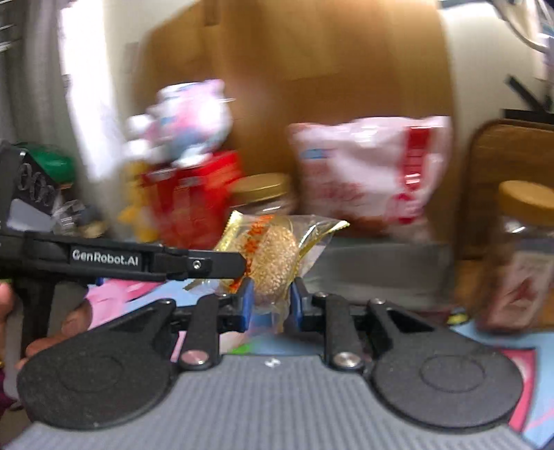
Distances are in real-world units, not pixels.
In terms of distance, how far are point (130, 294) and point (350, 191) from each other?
41.3cm

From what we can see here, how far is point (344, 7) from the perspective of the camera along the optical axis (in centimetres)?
26.2

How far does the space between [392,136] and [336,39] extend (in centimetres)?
16.5

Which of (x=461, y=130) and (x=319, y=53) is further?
(x=319, y=53)

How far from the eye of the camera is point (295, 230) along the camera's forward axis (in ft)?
0.545

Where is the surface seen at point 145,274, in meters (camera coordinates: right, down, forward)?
(-0.056, 0.024, 0.104)

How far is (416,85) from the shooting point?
0.278 meters

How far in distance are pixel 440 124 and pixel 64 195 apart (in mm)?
1030

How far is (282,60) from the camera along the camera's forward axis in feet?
1.180

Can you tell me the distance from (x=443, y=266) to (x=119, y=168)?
884 millimetres

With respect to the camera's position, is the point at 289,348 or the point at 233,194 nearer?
the point at 289,348

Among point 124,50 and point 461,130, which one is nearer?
point 461,130

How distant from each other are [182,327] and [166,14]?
63.9 cm

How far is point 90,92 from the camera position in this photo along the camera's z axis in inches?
22.92

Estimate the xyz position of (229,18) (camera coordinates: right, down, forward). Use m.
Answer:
(-0.074, -0.371, 0.358)

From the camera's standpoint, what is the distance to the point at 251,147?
0.476 m

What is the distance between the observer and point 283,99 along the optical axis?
0.395 metres

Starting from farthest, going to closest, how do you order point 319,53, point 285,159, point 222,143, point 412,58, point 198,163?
point 222,143 → point 285,159 → point 198,163 → point 319,53 → point 412,58

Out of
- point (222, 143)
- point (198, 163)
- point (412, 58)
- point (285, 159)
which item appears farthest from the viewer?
point (222, 143)

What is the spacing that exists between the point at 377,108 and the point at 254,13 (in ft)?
0.861

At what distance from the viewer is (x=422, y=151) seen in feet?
0.979

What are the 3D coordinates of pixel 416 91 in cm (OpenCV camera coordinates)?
(20.3, -18.1, 28.3)

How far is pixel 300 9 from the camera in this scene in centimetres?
29.4
